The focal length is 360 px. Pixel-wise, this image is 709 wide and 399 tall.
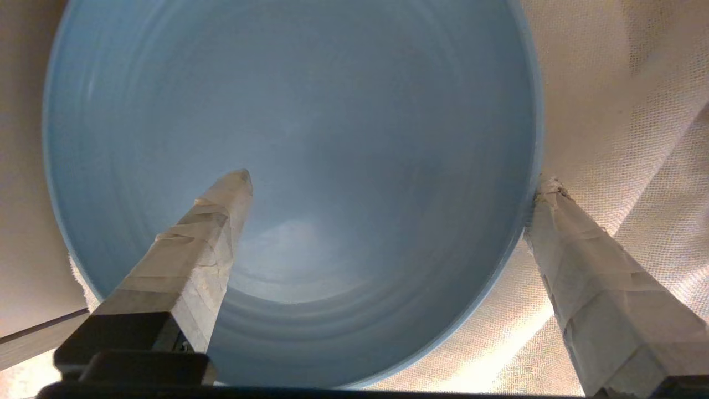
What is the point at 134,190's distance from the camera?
16.8 cm

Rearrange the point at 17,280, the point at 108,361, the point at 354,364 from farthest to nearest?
1. the point at 17,280
2. the point at 354,364
3. the point at 108,361

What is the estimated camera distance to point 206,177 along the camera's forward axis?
0.161 meters

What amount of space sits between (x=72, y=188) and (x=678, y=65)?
240 millimetres

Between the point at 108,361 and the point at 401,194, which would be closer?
the point at 108,361

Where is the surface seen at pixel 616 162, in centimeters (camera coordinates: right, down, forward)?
(8.4, -1.3, 11.3)

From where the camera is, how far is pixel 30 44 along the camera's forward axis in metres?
0.167

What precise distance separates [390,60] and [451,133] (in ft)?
0.117

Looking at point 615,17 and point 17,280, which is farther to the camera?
point 17,280

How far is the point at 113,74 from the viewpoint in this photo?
16.1 centimetres

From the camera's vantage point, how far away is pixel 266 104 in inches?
5.80

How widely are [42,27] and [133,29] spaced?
0.057 meters

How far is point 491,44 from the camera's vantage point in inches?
4.59

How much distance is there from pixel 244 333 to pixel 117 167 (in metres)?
0.099

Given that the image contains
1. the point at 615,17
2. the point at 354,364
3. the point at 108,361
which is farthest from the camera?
the point at 354,364

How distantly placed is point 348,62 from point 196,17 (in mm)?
70

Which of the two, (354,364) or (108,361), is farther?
(354,364)

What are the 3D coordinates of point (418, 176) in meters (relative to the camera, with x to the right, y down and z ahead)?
(0.024, -0.010, 0.136)

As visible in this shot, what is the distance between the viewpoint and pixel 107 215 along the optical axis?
16.7 centimetres

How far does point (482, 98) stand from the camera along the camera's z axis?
0.123m

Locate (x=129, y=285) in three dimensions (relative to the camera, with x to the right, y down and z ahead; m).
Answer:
(-0.052, 0.019, 0.080)

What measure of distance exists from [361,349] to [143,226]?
117 mm

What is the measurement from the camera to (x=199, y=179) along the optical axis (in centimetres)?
16.3
